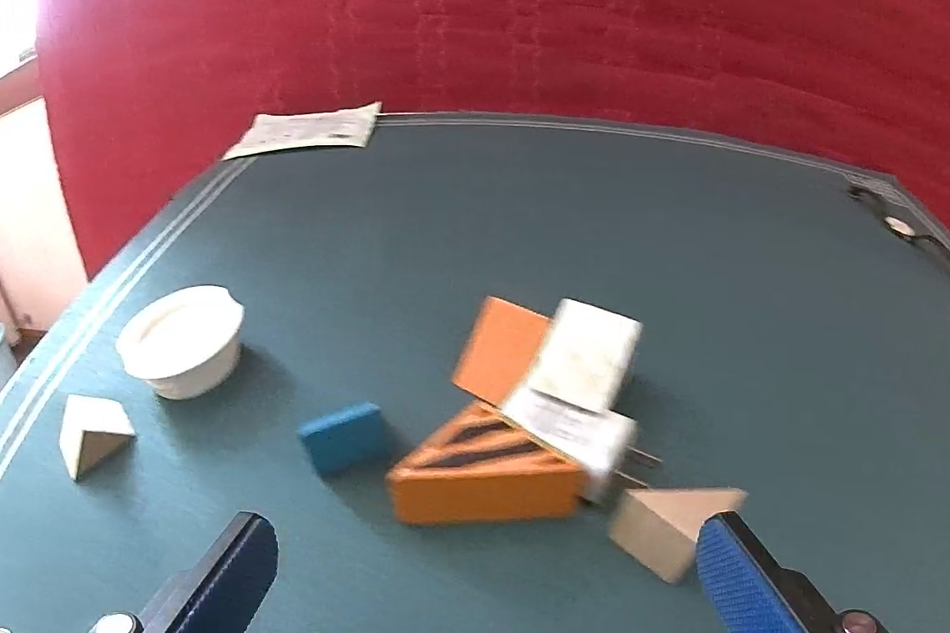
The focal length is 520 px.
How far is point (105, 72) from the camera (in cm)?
47.0
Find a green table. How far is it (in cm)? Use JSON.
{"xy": [738, 247], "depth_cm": 30.9}
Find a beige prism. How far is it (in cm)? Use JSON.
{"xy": [664, 522], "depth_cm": 13.9}
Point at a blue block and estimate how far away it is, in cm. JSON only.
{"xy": [345, 436], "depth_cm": 17.2}
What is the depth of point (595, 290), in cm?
26.7
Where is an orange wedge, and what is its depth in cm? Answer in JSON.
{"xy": [487, 481], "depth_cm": 15.3}
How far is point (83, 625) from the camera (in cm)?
12.4
